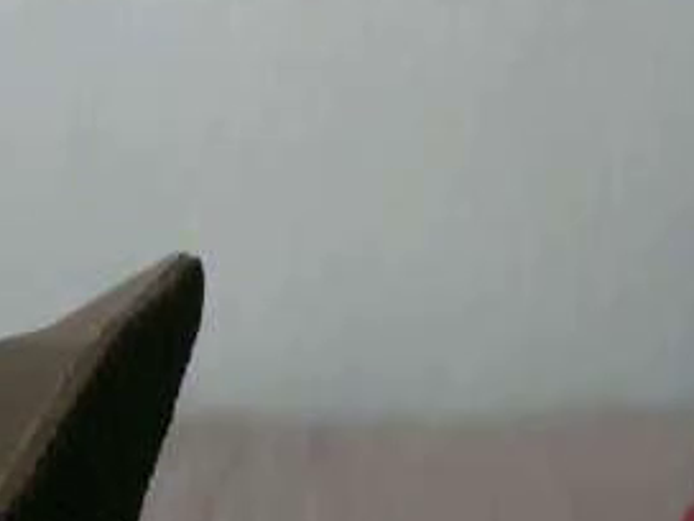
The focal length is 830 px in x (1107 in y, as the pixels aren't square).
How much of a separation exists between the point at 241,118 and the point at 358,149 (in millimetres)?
106

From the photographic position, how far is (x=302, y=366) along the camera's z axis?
779mm

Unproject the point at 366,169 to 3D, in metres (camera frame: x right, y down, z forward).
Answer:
(0.018, -0.059, 0.729)

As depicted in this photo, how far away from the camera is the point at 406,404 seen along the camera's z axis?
0.761 m

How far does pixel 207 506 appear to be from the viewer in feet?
2.043

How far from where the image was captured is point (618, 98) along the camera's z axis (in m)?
0.663

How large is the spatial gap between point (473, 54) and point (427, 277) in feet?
0.490

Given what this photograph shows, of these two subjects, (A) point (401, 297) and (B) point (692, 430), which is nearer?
(B) point (692, 430)

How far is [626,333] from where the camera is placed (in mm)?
696

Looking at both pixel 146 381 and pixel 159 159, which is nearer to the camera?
pixel 146 381

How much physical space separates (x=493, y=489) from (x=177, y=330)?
0.466m

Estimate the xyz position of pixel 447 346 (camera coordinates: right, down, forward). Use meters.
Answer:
(0.091, 0.057, 0.740)

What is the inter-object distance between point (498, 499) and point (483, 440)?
74 millimetres

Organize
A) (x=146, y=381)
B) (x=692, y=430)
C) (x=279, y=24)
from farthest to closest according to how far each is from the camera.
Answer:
(x=279, y=24) → (x=692, y=430) → (x=146, y=381)

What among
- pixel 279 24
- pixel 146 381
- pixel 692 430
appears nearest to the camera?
pixel 146 381

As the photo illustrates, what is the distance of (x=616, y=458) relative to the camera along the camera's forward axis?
21.88 inches

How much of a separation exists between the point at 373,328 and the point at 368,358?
0.90 inches

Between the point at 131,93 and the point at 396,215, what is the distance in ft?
0.819

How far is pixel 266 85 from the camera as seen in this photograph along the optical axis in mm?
737

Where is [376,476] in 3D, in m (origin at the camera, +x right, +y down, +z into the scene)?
(0.023, 0.119, 0.611)

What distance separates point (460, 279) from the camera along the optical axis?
28.53 inches

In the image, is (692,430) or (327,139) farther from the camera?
(327,139)

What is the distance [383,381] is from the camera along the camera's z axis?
761 millimetres
